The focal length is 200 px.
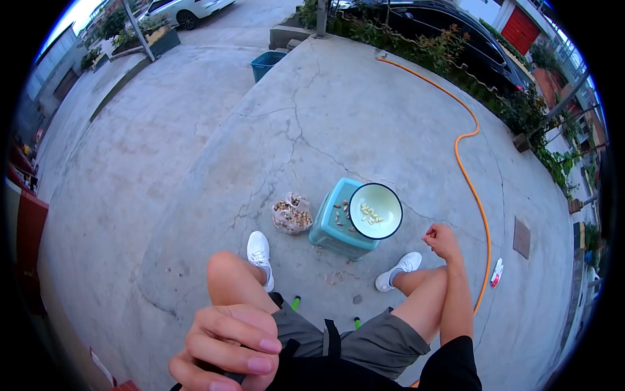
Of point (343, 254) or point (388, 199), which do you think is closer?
point (388, 199)

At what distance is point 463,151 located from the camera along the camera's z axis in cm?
114.8

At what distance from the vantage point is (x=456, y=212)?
3.365 feet

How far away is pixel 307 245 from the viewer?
37.06 inches

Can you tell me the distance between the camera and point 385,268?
3.031ft

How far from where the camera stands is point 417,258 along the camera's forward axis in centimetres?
87.9

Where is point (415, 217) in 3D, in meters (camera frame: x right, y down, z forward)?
(0.594, 0.125, 1.015)

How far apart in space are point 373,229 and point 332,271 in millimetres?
385

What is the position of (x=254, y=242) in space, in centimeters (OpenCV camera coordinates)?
(-25.4, 21.6, 88.7)

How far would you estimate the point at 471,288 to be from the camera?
840 millimetres

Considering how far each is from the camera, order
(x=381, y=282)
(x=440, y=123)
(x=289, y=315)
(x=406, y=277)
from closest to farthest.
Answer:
1. (x=289, y=315)
2. (x=406, y=277)
3. (x=381, y=282)
4. (x=440, y=123)

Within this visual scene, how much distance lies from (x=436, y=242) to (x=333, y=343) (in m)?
0.394

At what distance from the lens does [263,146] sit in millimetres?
1109

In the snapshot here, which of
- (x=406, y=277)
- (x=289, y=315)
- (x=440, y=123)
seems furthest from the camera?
(x=440, y=123)

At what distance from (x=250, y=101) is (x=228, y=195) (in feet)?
2.312

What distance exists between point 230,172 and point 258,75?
1.108m

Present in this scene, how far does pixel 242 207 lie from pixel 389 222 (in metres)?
0.712

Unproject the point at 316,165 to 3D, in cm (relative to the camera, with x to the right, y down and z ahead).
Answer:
(3.8, -16.6, 108.8)

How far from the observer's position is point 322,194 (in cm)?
100.9

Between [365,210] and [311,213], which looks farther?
[311,213]

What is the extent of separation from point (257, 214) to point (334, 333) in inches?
26.85

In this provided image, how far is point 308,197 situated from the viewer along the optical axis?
1001mm

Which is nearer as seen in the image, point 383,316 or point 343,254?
point 383,316
